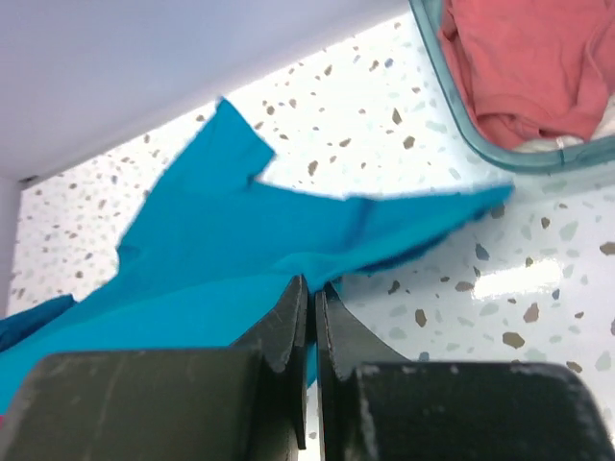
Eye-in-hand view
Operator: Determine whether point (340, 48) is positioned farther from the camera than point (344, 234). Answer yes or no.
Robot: yes
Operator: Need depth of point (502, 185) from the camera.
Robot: From the lens, point (502, 185) is about 17.3 inches away.
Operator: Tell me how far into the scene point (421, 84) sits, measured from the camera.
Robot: The camera depth at point (421, 84) is 20.3 inches.
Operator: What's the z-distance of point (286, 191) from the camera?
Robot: The range from the camera to point (286, 191) is 22.0 inches.
